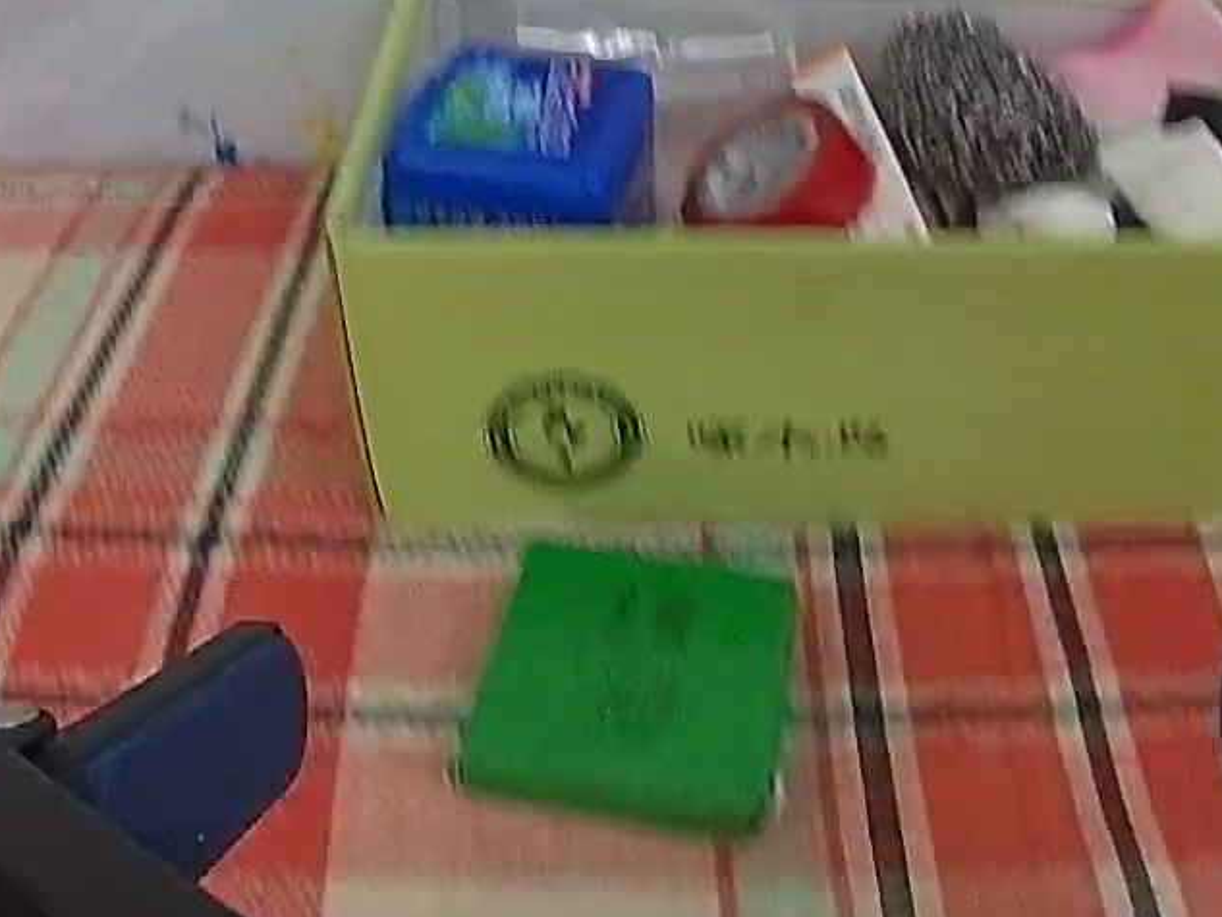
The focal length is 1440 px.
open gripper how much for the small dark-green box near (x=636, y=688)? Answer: ~6.2 cm
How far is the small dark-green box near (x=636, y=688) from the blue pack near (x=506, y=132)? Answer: ~12.9 cm
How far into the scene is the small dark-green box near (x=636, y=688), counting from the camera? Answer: ~28.1 cm
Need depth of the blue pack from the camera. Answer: ~32.6 cm
